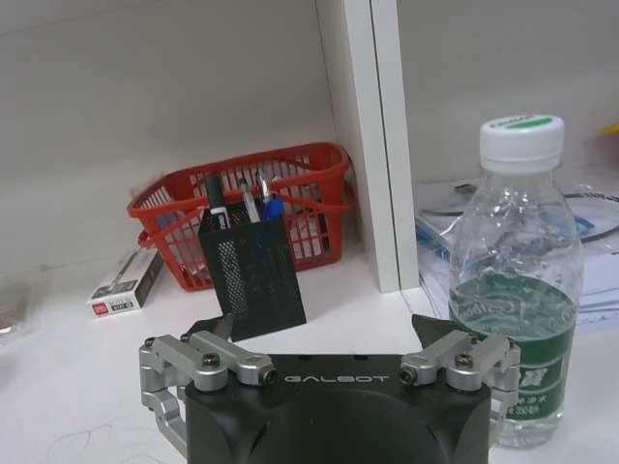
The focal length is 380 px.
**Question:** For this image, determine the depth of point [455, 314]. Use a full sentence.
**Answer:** The estimated depth of point [455, 314] from the camera is 202mm.

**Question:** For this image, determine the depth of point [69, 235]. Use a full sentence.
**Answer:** The estimated depth of point [69, 235] from the camera is 590mm.

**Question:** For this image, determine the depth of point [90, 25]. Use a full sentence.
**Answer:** The estimated depth of point [90, 25] from the camera is 475mm.

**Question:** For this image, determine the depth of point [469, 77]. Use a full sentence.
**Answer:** The estimated depth of point [469, 77] from the camera is 519mm.

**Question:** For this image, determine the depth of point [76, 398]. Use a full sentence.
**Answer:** The estimated depth of point [76, 398] from the camera is 319mm.

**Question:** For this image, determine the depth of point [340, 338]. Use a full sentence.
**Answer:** The estimated depth of point [340, 338] from the camera is 326mm.

